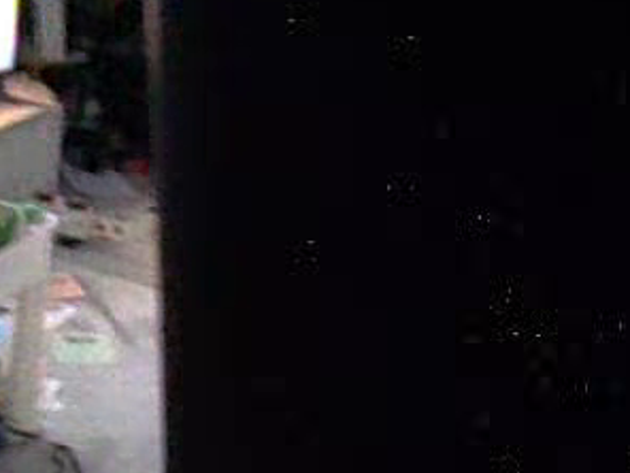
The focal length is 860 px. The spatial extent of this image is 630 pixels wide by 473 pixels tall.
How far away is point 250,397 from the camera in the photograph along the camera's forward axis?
0.232ft

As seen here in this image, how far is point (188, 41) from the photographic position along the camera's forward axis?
71mm

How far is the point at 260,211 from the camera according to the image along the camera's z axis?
7.1 cm

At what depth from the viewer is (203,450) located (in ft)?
0.232

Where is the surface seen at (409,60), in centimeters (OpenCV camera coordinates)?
(0.7, -1.3, 6.9)

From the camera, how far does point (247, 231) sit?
7.1cm

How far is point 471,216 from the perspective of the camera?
0.069 meters

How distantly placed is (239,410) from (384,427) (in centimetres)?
1.2

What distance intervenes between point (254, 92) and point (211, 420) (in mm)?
27

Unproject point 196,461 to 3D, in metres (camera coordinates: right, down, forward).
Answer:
(-0.010, 0.019, 0.071)

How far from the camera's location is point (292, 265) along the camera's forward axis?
7.1cm

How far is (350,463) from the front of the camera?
0.256 ft

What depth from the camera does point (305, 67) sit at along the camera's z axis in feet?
0.231

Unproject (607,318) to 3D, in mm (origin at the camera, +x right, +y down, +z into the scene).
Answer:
(23, 7, 70)

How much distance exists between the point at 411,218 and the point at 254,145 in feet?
0.046

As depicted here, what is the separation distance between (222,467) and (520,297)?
2.8 centimetres
